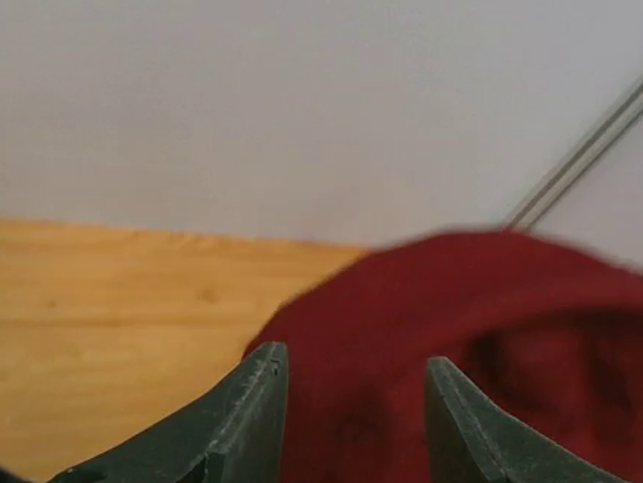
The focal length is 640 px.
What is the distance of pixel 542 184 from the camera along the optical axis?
0.870 metres

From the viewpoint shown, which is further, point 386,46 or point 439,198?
point 439,198

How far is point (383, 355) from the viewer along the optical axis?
18.3cm

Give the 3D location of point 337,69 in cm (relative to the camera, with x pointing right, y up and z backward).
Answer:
(1.6, 15.7, -59.6)

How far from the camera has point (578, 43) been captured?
68.4 cm

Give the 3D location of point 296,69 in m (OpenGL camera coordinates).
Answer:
(-0.021, 0.152, -0.580)

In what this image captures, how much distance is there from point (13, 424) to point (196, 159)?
0.281m

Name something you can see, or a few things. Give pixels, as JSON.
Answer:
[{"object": "red hat", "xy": [489, 370]}]

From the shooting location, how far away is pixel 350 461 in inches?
7.66

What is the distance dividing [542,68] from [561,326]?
54.4 centimetres

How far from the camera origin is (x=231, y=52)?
543mm

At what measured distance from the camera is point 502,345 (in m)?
0.228

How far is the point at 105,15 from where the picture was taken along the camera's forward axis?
48.1cm

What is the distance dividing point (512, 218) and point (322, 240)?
0.299m

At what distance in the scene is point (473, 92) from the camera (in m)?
0.683

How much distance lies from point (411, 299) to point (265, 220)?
52.9 centimetres

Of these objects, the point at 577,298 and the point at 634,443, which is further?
the point at 634,443

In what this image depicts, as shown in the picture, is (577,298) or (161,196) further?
(161,196)
